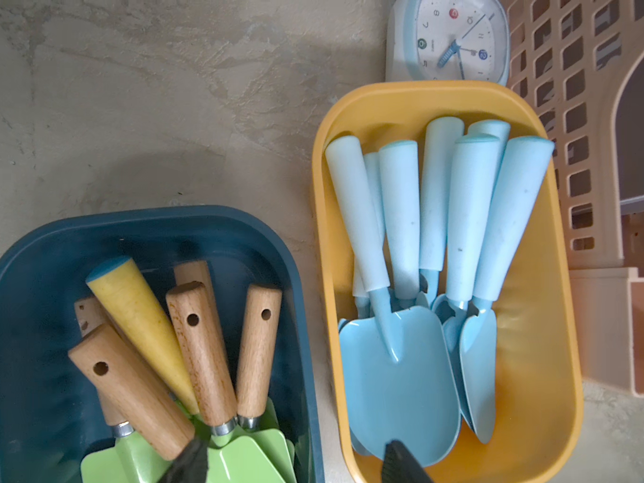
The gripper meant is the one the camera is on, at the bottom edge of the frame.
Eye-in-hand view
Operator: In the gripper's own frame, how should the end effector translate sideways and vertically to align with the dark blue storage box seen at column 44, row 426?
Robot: 14.8 centimeters to the left, then 6.9 centimeters down
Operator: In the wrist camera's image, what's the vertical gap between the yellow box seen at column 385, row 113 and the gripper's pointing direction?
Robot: 8.3 centimeters up
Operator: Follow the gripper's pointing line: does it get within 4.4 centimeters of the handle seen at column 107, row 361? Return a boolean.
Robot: false
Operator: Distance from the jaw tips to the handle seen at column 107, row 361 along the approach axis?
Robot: 6.0 centimeters
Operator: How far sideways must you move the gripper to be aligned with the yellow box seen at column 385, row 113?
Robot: 5.3 centimeters to the right
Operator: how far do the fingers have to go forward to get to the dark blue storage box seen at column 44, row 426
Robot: 6.5 centimeters
